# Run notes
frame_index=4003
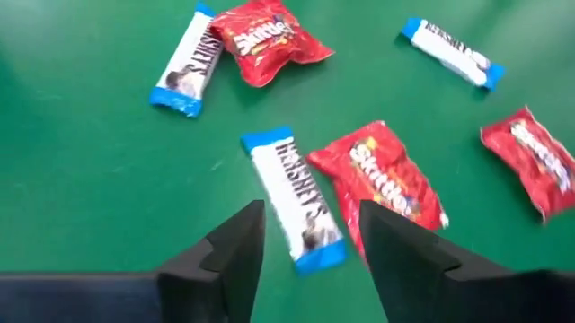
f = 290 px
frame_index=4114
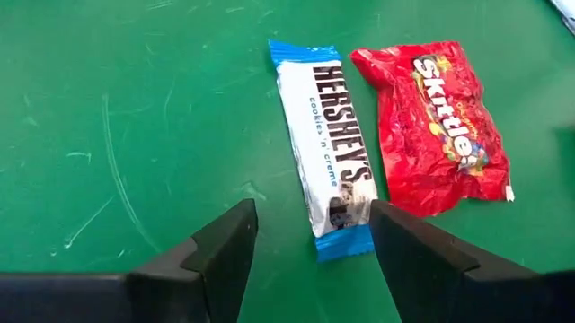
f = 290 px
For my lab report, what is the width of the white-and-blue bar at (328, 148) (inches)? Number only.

1.1

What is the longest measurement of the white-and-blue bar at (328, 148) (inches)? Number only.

3.5

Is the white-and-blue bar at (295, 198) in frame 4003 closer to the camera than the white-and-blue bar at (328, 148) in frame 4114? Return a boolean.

false

